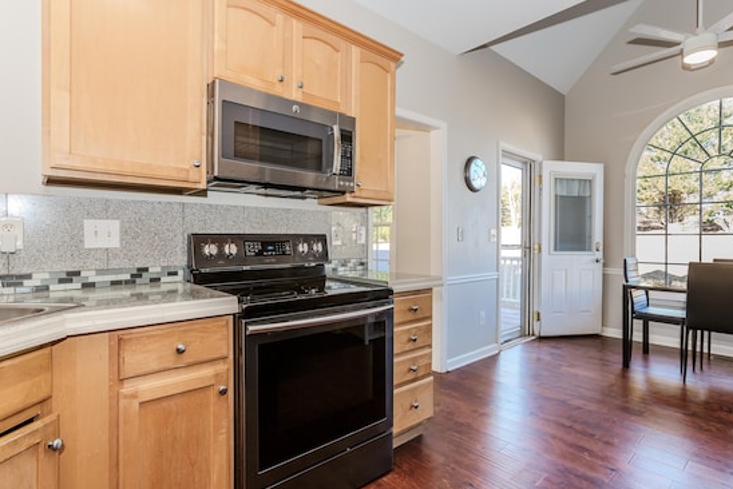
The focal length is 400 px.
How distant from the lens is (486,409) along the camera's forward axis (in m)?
2.69

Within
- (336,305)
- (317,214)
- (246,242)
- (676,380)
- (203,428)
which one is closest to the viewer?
(203,428)

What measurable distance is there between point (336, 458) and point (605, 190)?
14.8 ft

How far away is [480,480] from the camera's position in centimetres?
191

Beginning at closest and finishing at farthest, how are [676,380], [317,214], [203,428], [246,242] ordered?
1. [203,428]
2. [246,242]
3. [317,214]
4. [676,380]

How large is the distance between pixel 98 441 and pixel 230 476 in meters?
0.47

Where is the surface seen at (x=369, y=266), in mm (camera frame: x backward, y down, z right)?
(-2771, 150, 27)

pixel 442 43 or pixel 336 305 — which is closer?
pixel 336 305

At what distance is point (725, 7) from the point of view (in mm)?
3853

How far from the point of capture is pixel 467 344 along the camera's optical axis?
3.65m

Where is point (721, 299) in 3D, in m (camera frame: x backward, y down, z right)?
(-2.98, 0.42, 2.69)

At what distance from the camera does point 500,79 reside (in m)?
4.05

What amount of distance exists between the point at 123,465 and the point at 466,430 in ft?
5.95

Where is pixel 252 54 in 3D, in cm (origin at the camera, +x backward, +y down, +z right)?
(-182, -86, -51)

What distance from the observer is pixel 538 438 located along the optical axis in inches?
90.2

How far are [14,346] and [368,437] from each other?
140cm

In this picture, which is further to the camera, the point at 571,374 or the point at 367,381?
the point at 571,374

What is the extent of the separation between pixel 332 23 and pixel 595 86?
4.12m

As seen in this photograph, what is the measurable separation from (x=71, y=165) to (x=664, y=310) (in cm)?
438

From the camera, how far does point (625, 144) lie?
460 cm

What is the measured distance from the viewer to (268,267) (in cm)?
214

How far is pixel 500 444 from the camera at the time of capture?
2244 mm

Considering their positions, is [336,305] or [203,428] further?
[336,305]
